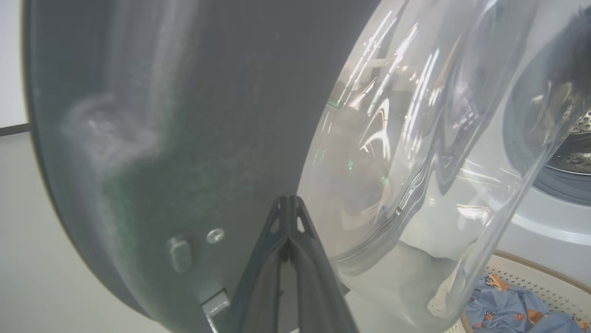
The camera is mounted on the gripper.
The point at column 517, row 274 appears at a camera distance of 431 mm.
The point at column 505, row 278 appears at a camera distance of 439 mm.
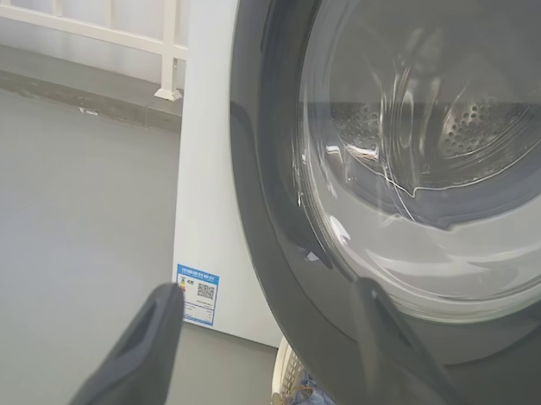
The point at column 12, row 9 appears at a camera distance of 1197 mm.
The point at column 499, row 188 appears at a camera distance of 487 mm.
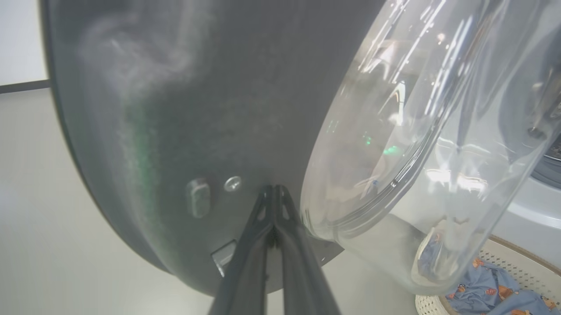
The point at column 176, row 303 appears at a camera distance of 432 mm.
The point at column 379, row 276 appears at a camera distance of 508 mm.
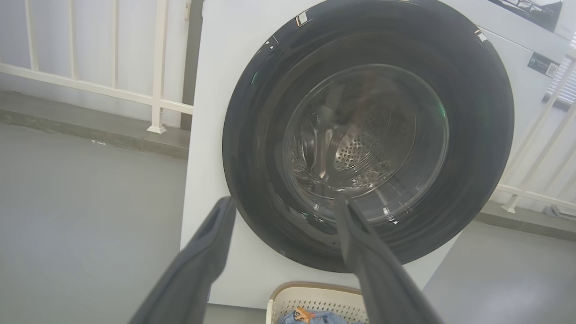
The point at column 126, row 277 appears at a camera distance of 592 mm.
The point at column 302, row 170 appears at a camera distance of 466 mm.
